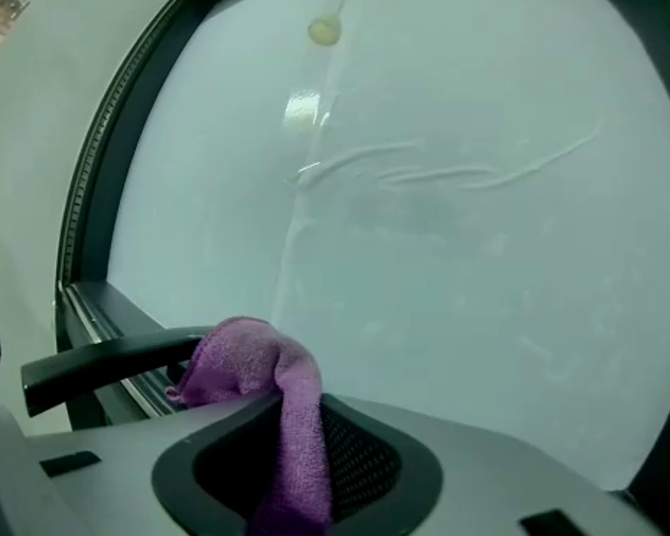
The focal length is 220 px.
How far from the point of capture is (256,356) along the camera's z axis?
0.102 metres

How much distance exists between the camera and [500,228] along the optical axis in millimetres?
124

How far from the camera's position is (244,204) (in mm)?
187

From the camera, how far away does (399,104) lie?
15.0cm

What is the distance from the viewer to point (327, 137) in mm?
167

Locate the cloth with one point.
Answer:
(288, 424)

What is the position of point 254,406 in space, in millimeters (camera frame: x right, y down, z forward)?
(-33, 59, 78)

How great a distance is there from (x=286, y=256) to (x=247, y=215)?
2.27 inches

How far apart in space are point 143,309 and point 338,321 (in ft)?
0.930

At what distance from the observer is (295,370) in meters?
0.097

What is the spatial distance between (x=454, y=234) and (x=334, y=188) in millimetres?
90

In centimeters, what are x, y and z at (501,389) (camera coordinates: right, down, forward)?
(11.1, 7.6, 11.4)

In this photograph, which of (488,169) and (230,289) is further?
(230,289)

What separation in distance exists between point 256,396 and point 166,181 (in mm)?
305

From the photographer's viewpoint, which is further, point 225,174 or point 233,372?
point 225,174

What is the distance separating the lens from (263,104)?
195 millimetres

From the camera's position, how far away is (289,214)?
17.1 centimetres

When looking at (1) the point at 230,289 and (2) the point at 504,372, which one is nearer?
(2) the point at 504,372
